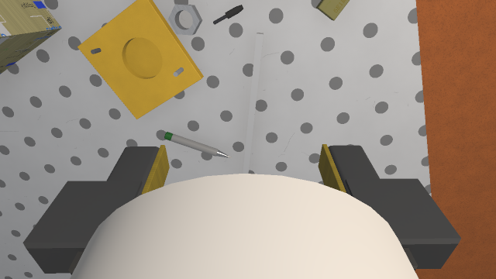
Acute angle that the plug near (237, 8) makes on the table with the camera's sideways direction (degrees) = 27
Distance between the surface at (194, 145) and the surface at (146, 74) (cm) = 11.5
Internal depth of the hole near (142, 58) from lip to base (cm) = 1.0
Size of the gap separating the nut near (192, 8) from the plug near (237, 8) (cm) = 1.3
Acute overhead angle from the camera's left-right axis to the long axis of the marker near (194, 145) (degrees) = 20
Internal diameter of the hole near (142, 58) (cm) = 5.1
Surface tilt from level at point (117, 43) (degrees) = 0
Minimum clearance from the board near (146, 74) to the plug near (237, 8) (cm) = 4.8
